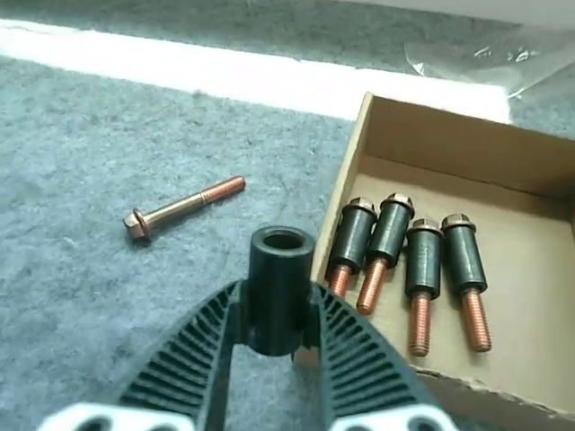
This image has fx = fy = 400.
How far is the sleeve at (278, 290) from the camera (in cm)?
12.3
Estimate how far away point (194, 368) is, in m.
0.089
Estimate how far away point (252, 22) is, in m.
0.377
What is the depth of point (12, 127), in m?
0.283
